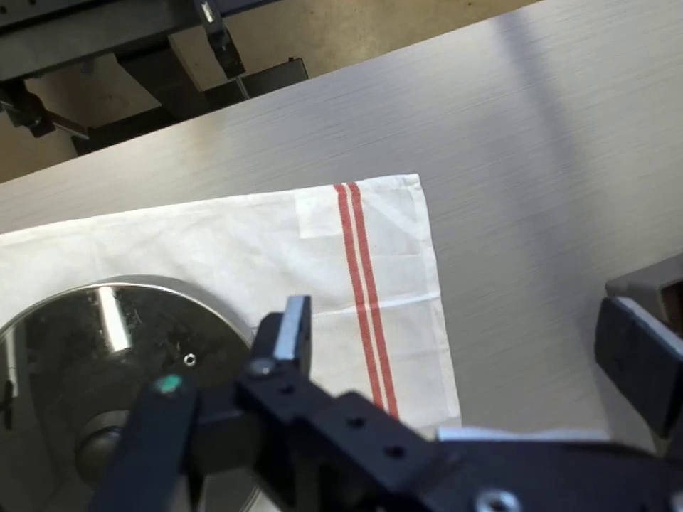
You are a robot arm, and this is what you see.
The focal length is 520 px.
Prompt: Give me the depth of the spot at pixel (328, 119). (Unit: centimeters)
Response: Looks like 54.7cm.

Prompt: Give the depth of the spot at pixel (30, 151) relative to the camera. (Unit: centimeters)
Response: Its depth is about 140.7cm.

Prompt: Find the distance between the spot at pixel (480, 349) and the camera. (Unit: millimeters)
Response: Its depth is about 581mm.

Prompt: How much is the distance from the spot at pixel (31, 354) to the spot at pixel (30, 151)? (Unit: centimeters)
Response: The distance is about 118.9cm.

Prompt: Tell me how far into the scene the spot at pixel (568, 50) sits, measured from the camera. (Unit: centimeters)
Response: About 56.9cm from the camera.

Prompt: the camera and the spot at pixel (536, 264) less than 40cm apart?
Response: Nope

